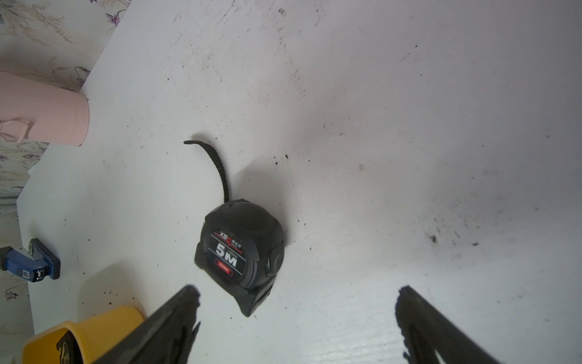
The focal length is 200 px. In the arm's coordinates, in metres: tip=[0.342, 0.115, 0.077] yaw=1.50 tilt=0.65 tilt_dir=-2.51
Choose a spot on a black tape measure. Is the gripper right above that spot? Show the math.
Black tape measure: at (239, 249)
Going straight down, the gripper lands at: (334, 252)
Error right in the picture: about -0.059 m
Error up in the picture: about 0.005 m
Picture right, in the arm's axes = (cos(yaw), sin(yaw)) = (cos(1.50), sin(1.50)) = (0.071, 0.997)
Picture up, in the arm's axes = (-sin(yaw), cos(yaw)) = (-0.997, 0.071)
Move = error right * picture right + error up * picture up = -0.059 * (0.071, 0.997) + 0.005 * (-0.997, 0.071) = (-0.009, -0.058) m
Target = tip + move = (0.342, 0.115) + (-0.009, -0.058) = (0.333, 0.057) m
Distance to move = sqrt((-0.009)^2 + (-0.058)^2) = 0.059 m
Lined up (within 0.02 m)? 0.059 >= 0.02, so no
